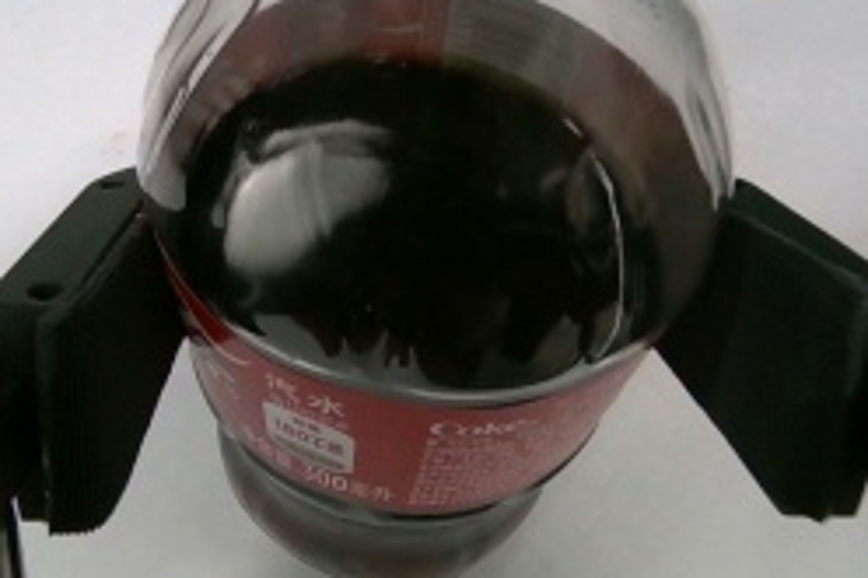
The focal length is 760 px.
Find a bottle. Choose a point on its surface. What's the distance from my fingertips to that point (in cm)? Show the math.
Where the fingertips would meet: at (425, 257), depth ≈ 11.4 cm
Bottle: at (435, 166), depth ≈ 7.1 cm
Forward = object depth − fingertip depth = 7.1 − 11.4 = -4.3 cm
Right of the fingertips ≈ -0.3 cm
Down from the fingertips ≈ -1.1 cm
Straight-line distance = √(forward² + right² + down²) = √((-4.3)² + (-0.3)² + (-1.1)²) = 4.4 cm
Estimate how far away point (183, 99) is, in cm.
8.2
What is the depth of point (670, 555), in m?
0.177
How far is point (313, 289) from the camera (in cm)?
7.4
